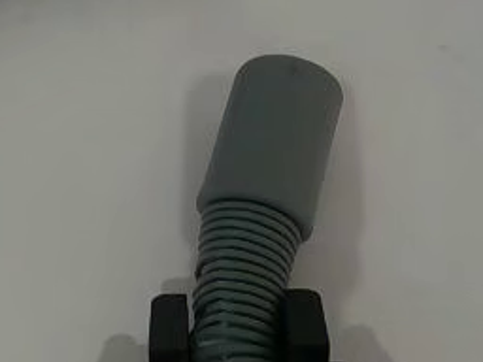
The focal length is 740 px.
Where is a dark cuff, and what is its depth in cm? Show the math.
Position in the image: (272, 138)
Endpoints: (221, 126), (326, 156)
Span in pixels = √((326 - 221)² + (156 - 126)²) = 109 px
True span ≈ 2.7 cm
Depth = focal length × true span / span in pixels = 740 × 2.7 / 109 = 18.3 cm
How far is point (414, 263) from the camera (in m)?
0.192
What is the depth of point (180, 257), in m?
0.192
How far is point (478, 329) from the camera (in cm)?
18.5
